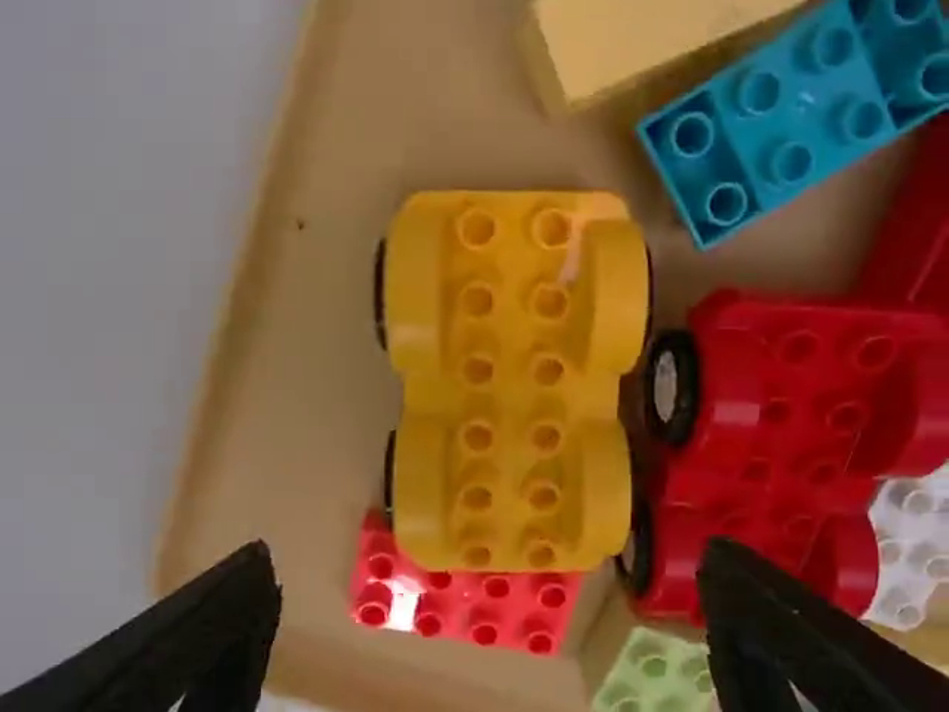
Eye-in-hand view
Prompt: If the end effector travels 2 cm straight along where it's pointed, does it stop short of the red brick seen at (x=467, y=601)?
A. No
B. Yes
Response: B

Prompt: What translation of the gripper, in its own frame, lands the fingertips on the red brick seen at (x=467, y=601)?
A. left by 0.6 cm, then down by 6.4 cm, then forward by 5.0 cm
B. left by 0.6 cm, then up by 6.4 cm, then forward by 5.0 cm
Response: A

